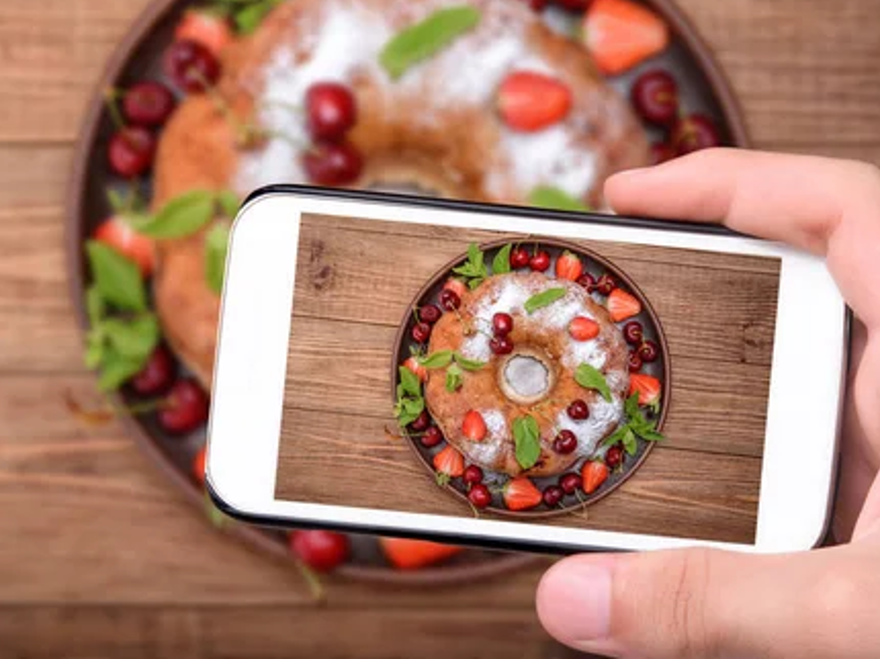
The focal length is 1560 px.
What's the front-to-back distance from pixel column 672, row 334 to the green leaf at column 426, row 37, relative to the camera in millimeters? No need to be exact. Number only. 116
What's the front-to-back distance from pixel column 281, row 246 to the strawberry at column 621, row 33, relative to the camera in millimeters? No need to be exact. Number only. 159
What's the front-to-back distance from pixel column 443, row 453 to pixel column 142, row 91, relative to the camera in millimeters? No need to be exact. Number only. 155
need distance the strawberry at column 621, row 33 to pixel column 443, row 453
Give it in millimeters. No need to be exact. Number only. 246
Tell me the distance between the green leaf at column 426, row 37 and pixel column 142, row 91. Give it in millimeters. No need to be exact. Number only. 130
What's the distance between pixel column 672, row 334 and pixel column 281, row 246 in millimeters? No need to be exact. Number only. 137
